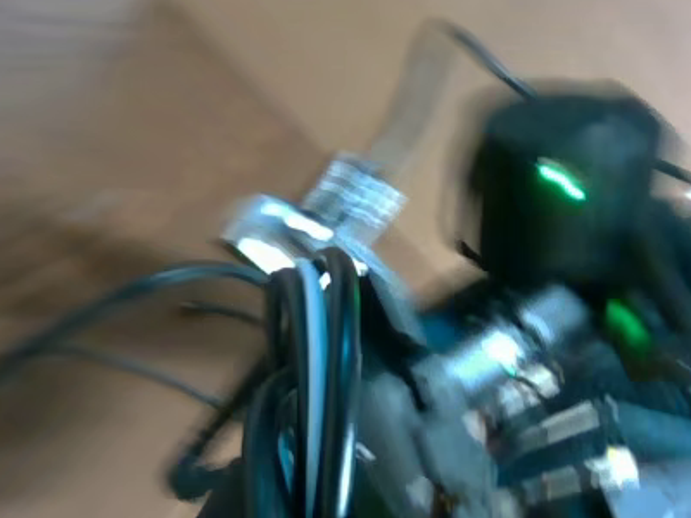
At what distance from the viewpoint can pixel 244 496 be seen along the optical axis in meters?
0.070

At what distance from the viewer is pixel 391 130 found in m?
0.835

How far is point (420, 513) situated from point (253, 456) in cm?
12.2

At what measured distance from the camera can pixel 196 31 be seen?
2.700ft

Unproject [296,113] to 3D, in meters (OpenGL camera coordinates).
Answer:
(-0.078, 0.222, -0.860)

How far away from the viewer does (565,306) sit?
0.717 ft

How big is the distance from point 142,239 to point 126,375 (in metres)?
0.139

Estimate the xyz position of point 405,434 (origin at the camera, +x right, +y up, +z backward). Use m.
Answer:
(0.020, -0.059, -0.189)

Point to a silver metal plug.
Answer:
[344, 201]

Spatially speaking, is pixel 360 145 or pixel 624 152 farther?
pixel 360 145

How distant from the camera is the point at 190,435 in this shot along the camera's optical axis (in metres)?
0.391

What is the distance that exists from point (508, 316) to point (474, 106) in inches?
24.41

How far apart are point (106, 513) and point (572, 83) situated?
71.9 cm

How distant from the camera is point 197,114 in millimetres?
676

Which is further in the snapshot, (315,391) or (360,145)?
(360,145)

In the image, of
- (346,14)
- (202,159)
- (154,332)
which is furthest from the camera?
(346,14)

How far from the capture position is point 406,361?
204 mm

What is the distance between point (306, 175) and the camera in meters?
0.798
